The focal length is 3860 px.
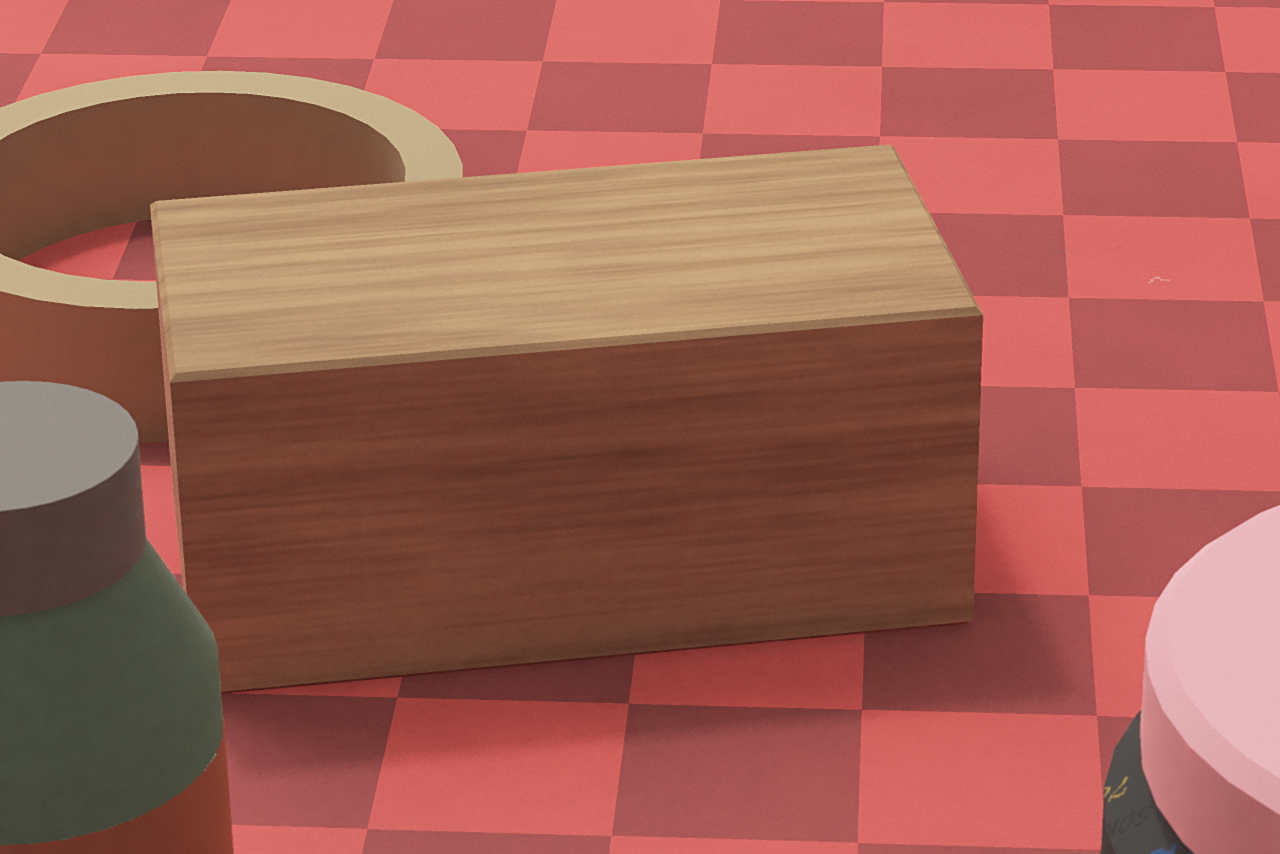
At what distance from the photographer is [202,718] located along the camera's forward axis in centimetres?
43.3

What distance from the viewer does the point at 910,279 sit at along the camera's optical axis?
1.810 ft

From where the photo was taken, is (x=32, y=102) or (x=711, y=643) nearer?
(x=711, y=643)

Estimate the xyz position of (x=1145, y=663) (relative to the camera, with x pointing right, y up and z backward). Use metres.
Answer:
(0.050, -0.023, -0.382)

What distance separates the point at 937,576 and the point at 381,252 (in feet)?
0.308

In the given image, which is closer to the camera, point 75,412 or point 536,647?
point 75,412

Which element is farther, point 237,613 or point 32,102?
point 32,102

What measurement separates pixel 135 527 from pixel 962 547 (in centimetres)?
17.0

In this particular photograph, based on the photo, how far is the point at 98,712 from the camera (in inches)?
16.60

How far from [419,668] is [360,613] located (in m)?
0.013

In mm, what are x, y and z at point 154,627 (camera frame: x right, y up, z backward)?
(-54, -22, -428)

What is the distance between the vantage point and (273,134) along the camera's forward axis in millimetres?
687

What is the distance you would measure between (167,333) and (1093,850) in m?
0.147

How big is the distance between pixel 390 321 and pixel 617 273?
0.035 metres

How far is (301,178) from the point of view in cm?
68.8

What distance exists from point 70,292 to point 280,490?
91 mm

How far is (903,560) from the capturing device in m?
0.561

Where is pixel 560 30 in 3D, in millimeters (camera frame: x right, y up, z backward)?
(-16, 79, -771)

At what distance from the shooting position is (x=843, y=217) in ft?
1.871

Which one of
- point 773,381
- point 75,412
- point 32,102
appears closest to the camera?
point 75,412

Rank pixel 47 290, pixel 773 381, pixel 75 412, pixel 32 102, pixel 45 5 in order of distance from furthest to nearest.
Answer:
pixel 45 5, pixel 32 102, pixel 47 290, pixel 773 381, pixel 75 412

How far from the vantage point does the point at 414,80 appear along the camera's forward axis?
74.9 centimetres

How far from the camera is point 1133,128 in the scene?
0.725m
